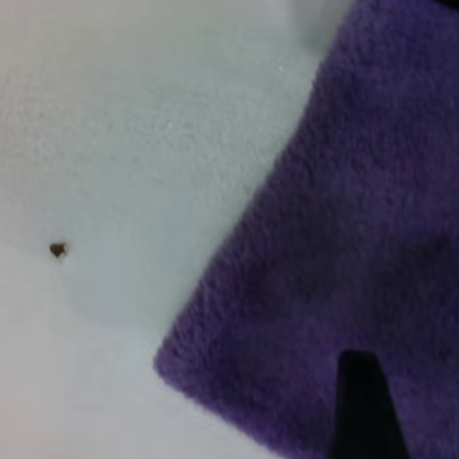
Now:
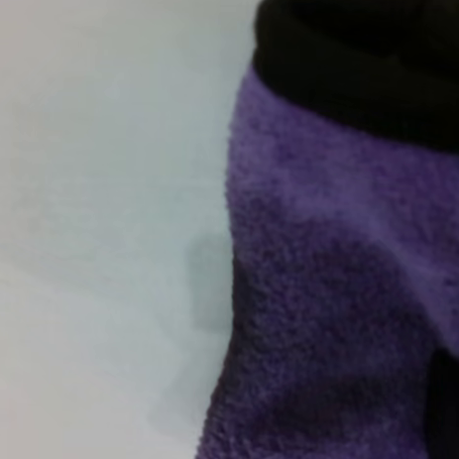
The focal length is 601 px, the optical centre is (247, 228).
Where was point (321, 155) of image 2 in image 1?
out of view
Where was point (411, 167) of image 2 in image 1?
out of view
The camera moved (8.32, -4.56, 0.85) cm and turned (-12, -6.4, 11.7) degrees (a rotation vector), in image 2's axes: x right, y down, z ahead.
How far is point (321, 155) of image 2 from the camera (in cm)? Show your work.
Same point in image 1: out of view, so can't triangulate
Estimated depth ≈ 12.1 cm
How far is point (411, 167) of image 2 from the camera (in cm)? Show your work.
Same point in image 1: out of view, so can't triangulate
Estimated depth ≈ 11.7 cm
